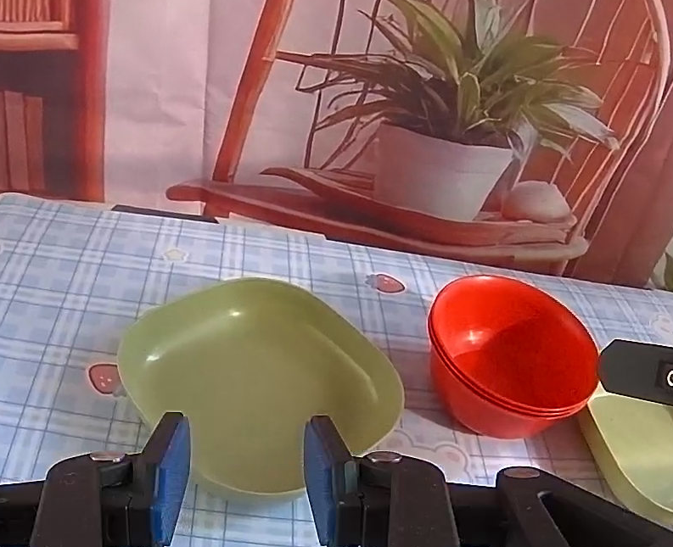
Estimate how far the spot at (522, 128) lies from the spot at (137, 2) in the physical scene.
14.9 inches or so.

Estimate how far the spot at (426, 517) lies from the spot at (290, 515) in the physical scene.
10.3 inches or so.

Estimate how far the spot at (516, 14) lies from the spot at (249, 58) in the physical scene.
9.6 inches or so.

how far away is the spot at (522, 128) from the camera in this shot
Depth: 23.6 inches.

is the spot at (516, 14) further away than 9 inches from cam
Yes.

